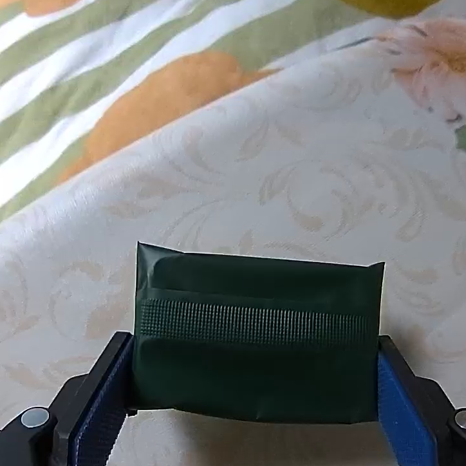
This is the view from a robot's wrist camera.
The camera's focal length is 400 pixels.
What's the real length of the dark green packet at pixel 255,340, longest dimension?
approx. 0.07m
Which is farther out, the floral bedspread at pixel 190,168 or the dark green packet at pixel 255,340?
the floral bedspread
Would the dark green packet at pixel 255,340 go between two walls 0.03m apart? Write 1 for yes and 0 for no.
0
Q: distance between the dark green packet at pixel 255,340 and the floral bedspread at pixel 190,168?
approx. 0.08m
